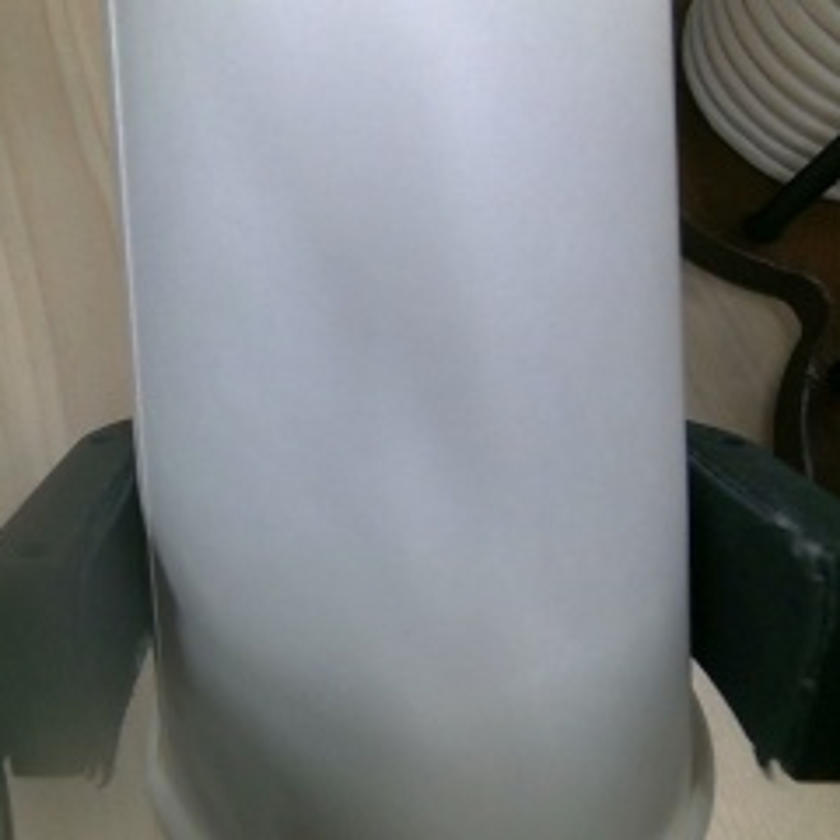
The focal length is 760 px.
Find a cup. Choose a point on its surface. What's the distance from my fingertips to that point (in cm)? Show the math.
Where the fingertips would meet: at (398, 463), depth ≈ 11.2 cm
Cup: at (411, 404), depth ≈ 5.3 cm
Ahead = object depth - fingertip depth = 5.3 - 11.2 = -5.9 cm
Right of the fingertips ≈ -0.4 cm
Down from the fingertips ≈ -0.8 cm
Total distance = √(ahead² + right² + down²) = √((-5.9)² + (-0.4)² + (-0.8)²) = 6.0 cm
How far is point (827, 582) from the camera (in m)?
0.058
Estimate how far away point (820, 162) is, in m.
0.143
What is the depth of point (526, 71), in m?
0.051
